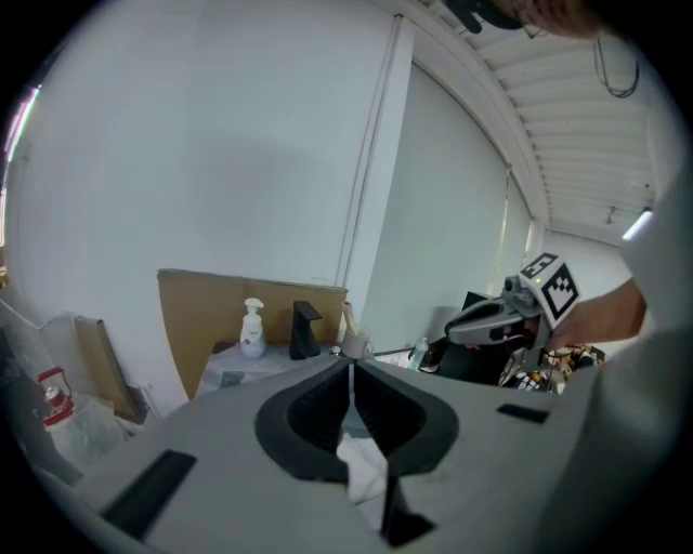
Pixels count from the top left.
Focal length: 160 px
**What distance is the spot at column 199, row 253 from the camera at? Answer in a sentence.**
It's roughly 0.381 m from the lens.

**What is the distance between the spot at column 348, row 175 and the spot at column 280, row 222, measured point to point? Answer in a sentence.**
The distance is about 0.274 m.

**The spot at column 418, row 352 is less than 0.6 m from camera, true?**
no

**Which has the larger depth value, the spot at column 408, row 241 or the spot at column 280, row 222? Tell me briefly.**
Probably the spot at column 408, row 241.

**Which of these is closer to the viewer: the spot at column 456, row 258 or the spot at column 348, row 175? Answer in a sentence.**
The spot at column 348, row 175 is in front.

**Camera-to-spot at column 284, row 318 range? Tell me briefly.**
Close to 0.504 m.

